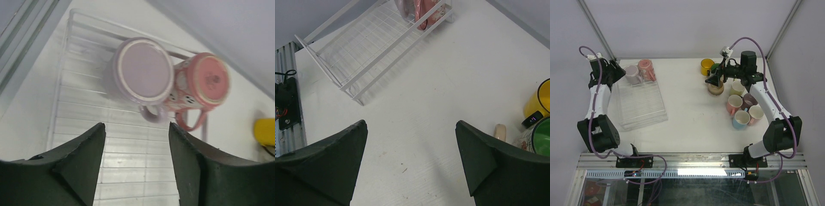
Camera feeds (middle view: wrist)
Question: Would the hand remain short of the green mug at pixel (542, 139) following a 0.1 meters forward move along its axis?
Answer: No.

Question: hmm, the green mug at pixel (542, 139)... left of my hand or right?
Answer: right

